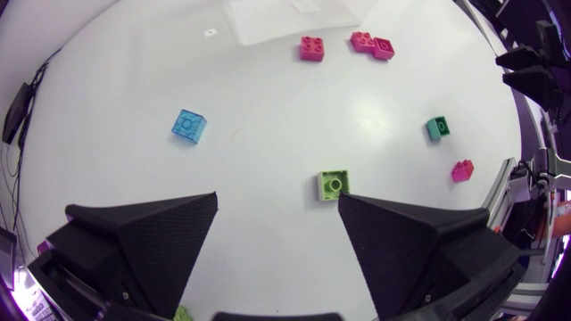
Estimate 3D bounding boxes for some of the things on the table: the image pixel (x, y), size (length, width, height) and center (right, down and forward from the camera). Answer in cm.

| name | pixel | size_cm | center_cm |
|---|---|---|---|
| blue translucent toy block | [189, 125] | [3.5, 3.0, 1.9] | [-11.4, -3.9, 22.4] |
| pink toy block | [310, 48] | [3.5, 3.3, 2.2] | [3.8, -15.6, 25.7] |

